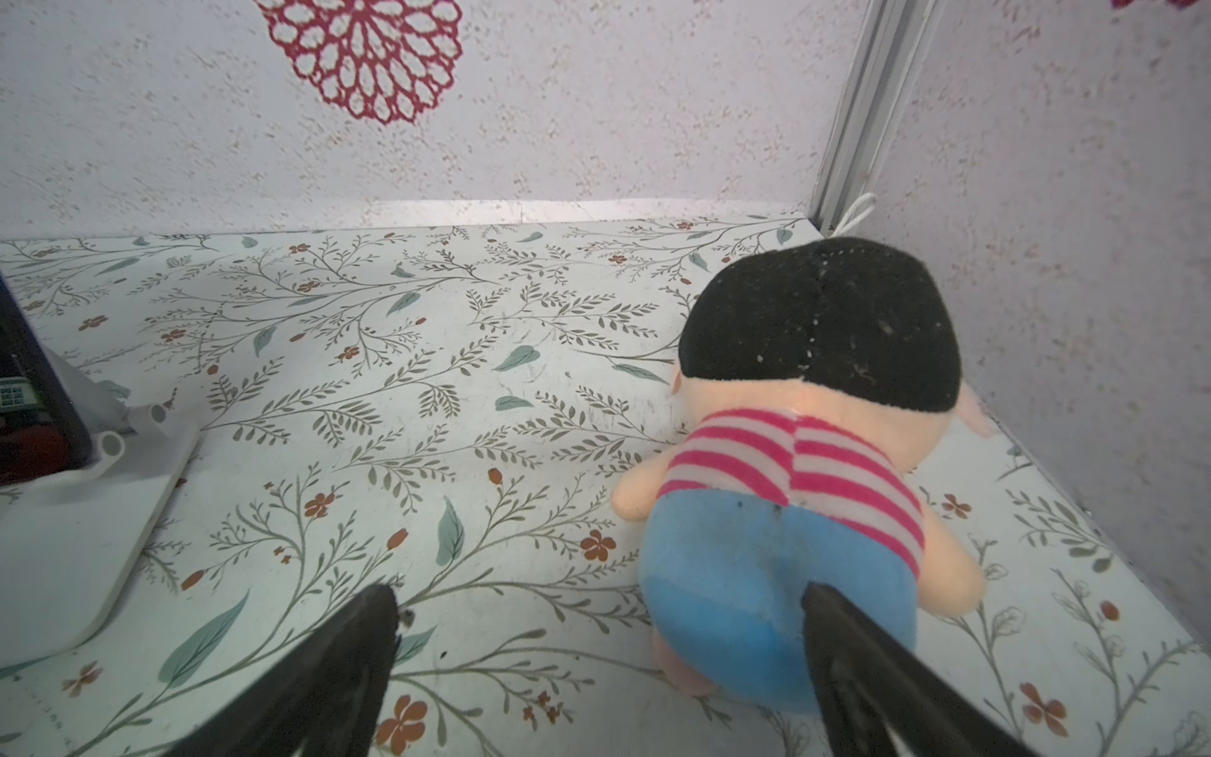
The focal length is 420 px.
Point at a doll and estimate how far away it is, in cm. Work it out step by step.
Pixel: (817, 353)
Endpoints: (612, 497), (918, 464)
Size in the image = sqrt((918 - 612)^2 + (497 - 464)^2) = 308 px
True size: about 11.9 cm
Distance = focal length * true size / size in the image = 420 * 11.9 / 308 = 16.2 cm
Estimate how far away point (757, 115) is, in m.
0.427
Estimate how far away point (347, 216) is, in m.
0.465
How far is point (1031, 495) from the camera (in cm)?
20.6
